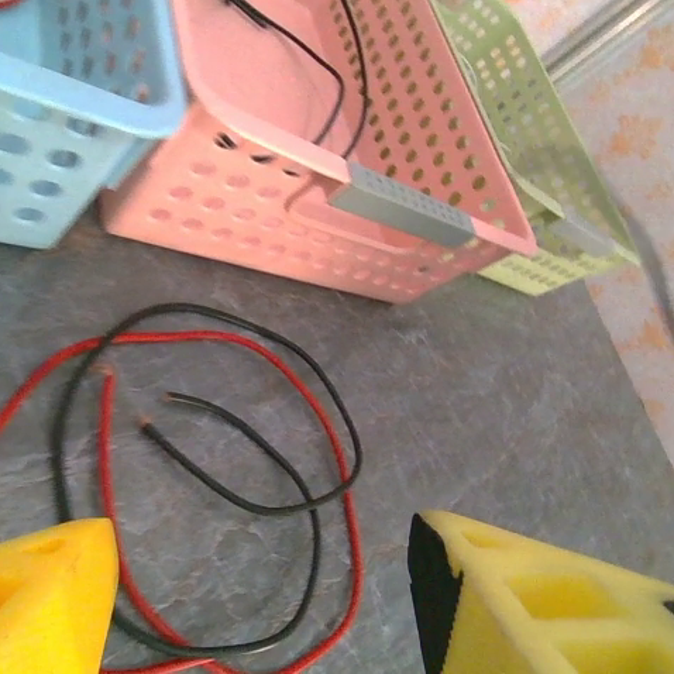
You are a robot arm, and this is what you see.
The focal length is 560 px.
**Question:** To move the pale blue perforated plastic basket at (10,117) toward the middle of the image, do I slide it right or left?
**Answer:** Right.

**Question:** Should the camera pan left to bring the pale blue perforated plastic basket at (10,117) to the centre of the shot?
**Answer:** Yes.

